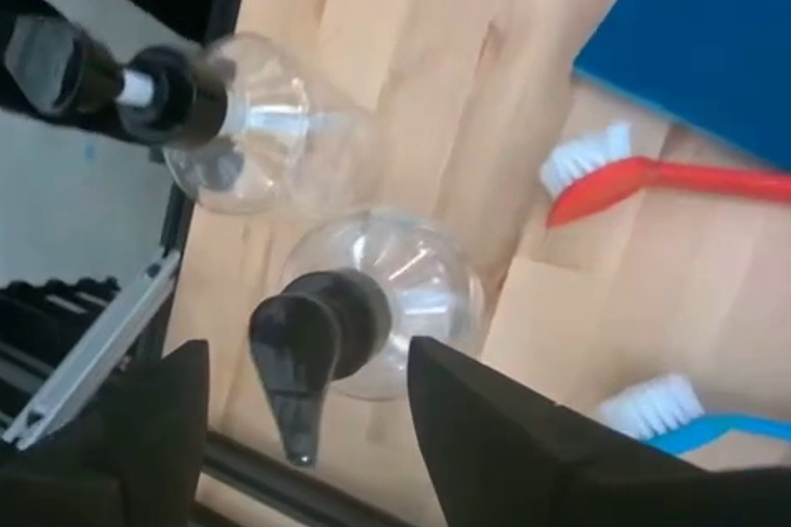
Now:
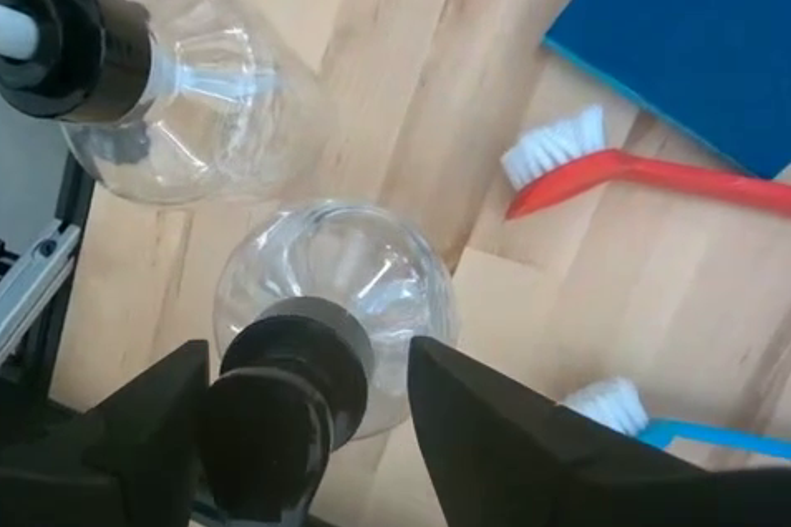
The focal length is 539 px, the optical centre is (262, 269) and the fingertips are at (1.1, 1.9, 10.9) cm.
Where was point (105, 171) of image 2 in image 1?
[200, 188]
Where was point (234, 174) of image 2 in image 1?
[299, 193]
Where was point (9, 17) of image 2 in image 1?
[136, 80]
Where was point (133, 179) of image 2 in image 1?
[220, 195]
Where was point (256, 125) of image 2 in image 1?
[311, 155]
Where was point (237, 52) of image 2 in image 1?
[295, 97]
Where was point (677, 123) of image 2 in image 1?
[703, 130]
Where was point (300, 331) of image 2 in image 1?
[334, 277]
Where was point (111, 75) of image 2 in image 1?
[198, 114]
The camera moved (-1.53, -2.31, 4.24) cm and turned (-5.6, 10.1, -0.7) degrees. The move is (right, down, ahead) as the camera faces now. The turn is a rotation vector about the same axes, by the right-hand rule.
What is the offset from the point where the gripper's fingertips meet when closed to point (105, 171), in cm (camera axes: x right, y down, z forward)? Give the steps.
Match in image 1: (200, 188)
Lens distortion: small
With the camera's turn undone = (200, 188) rotated by (5.6, -10.1, 0.7) degrees = (100, 128)
Disparity in y = 128 - 171 = -43 px
Pixels from centre = 128 - 269 = -141 px
Depth = (focal length * move down - pixels from centre * move ahead) / disparity = (539 * (-2.31) - (-141) * 4.24) / (-43) = (-1245.09 - (-597.84)) / (-43) = -647.25 / (-43) = 15.1 cm
Right of the camera = (x - centre x) * depth / focal length = (105 - 262) * 15.1 / 539 = -4.4 cm
Down from the camera = (y - centre y) * depth / focal length = (171 - 269) * 15.1 / 539 = -2.7 cm
From the fingertips = (right, down, depth) - fingertips = (-4.4, -2.7, 15.1) - (1.1, 1.9, 10.9) = (-5.5, -4.6, 4.2) cm
Between the fingers? no
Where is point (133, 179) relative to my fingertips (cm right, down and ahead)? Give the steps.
Match in image 1: (220, 195)
Lens distortion: small
With the camera's turn undone = (220, 195) rotated by (5.6, -10.1, 0.7) degrees = (122, 136)
Disparity in y = 136 - 179 = -43 px
Pixels from centre = 136 - 269 = -133 px
Depth = (focal length * move down - pixels from centre * move ahead) / disparity = (539 * (-2.31) - (-133) * 4.24) / (-43) = (-1245.09 - (-563.92)) / (-43) = -681.17 / (-43) = 15.8 cm
Right of the camera = (x - centre x) * depth / focal length = (133 - 262) * 15.8 / 539 = -3.8 cm
Down from the camera = (y - centre y) * depth / focal length = (179 - 269) * 15.8 / 539 = -2.6 cm
From the fingertips = (right, down, depth) - fingertips = (-3.8, -2.6, 15.8) - (1.1, 1.9, 10.9) = (-4.9, -4.5, 4.9) cm
Between the fingers? no
